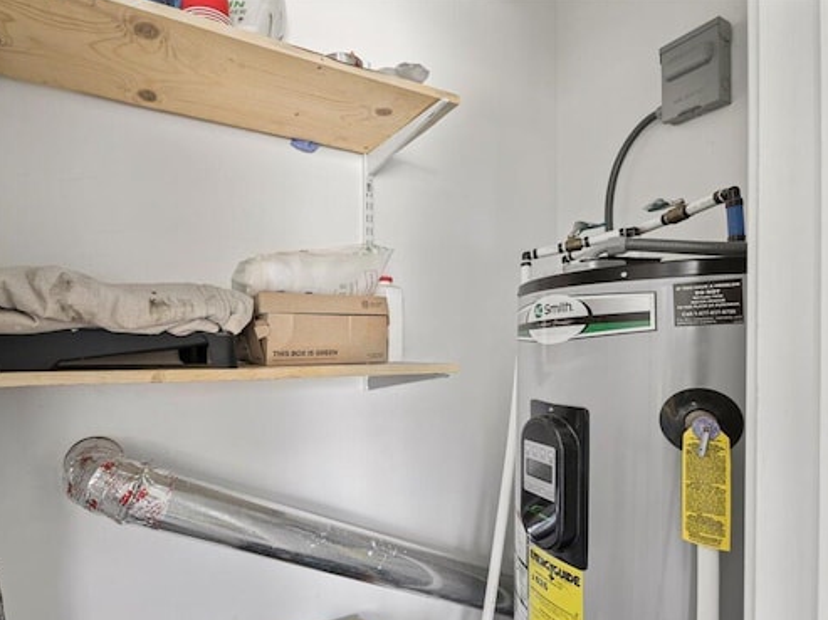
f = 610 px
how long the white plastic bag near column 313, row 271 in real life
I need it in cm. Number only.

30

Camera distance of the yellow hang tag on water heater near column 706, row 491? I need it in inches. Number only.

32

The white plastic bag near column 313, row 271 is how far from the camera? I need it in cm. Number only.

116

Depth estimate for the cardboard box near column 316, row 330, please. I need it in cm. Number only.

113

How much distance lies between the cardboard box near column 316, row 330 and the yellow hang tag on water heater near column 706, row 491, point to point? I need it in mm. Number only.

656

